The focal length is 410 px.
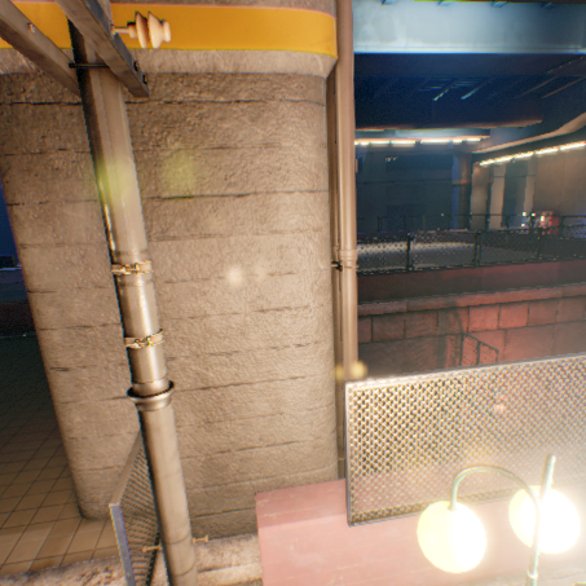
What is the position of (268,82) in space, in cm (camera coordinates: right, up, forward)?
(-22, 190, 398)

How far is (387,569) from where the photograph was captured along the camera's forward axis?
338 cm

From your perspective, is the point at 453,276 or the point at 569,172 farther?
the point at 569,172

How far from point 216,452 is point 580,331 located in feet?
53.5

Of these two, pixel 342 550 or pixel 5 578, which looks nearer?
pixel 342 550

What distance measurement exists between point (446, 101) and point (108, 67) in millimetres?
26783

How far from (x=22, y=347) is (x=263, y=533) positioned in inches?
431

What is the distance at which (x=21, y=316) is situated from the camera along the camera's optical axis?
12.8 metres

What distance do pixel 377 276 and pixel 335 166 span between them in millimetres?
9396

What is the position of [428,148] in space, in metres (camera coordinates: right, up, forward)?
(15.00, 15.70, 46.68)

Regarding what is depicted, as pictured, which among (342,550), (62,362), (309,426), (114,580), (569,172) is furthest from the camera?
(569,172)

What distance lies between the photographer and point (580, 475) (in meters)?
3.26

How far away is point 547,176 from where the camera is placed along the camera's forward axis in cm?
3419

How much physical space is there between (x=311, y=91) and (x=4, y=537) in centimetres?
561

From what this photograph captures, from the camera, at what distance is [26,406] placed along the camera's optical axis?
300 inches

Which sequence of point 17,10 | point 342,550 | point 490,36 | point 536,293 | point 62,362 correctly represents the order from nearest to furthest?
point 17,10 → point 342,550 → point 62,362 → point 490,36 → point 536,293

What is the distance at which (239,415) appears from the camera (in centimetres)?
453

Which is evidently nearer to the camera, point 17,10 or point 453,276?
point 17,10

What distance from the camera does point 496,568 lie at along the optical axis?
11.7ft

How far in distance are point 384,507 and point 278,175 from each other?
3.11 metres

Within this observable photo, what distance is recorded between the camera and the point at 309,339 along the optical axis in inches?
177

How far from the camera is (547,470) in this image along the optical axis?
152cm

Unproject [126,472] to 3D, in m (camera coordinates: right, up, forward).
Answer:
(-1.36, -1.48, 3.31)
